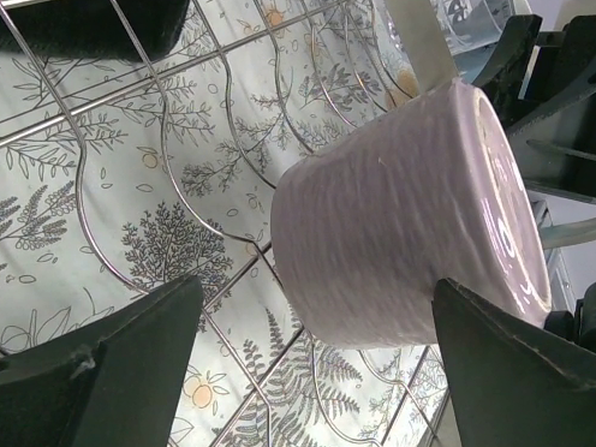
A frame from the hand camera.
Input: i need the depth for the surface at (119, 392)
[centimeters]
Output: about 9.4 cm
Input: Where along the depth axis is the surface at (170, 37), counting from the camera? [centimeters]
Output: about 23.8 cm
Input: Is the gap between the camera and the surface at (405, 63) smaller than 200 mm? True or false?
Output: false
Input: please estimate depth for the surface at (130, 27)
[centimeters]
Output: about 21.2 cm
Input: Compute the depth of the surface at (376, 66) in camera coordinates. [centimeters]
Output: about 40.2 cm
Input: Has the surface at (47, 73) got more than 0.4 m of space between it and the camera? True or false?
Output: false
